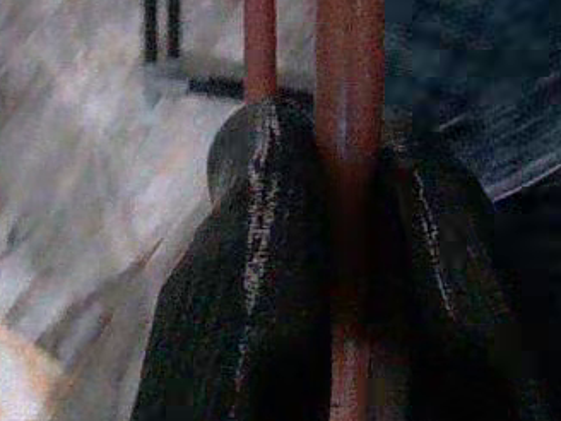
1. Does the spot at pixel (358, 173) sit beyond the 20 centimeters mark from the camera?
no
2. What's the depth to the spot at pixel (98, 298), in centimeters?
It's about 79.9 centimeters away.
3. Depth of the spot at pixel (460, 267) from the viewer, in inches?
I'd say 2.5 inches.
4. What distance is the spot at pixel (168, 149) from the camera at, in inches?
It's roughly 33.3 inches from the lens.
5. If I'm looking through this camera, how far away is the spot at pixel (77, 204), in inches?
The camera is 32.5 inches from the spot at pixel (77, 204).
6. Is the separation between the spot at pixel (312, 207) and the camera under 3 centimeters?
no
